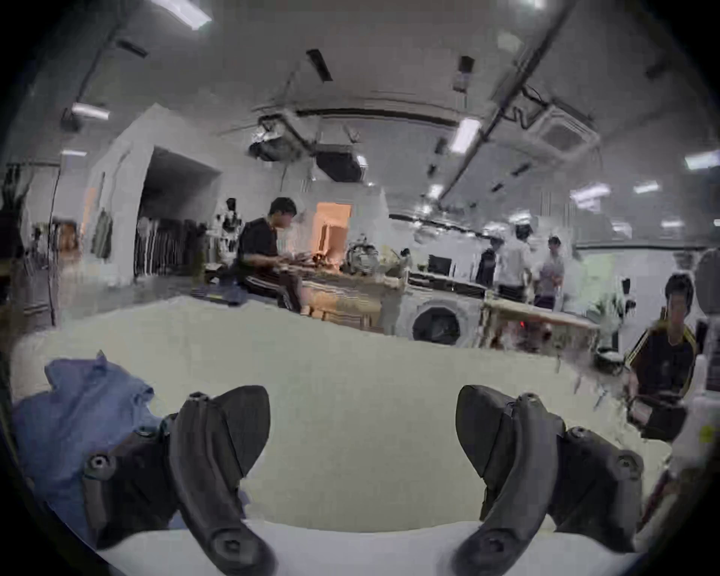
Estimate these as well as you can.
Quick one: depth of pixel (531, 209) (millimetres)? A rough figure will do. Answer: 5494 millimetres
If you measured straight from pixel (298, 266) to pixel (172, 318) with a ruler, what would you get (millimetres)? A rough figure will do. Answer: 1100 millimetres
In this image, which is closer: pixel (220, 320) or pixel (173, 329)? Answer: Pixel (173, 329)
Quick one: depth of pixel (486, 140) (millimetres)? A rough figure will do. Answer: 3038 millimetres
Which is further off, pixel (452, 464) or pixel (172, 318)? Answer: Pixel (172, 318)
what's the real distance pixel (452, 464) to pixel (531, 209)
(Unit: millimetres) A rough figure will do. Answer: 8309 millimetres
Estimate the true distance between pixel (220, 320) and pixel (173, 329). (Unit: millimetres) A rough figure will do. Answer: 192 millimetres
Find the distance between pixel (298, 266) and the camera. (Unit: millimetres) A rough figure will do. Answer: 1608 millimetres
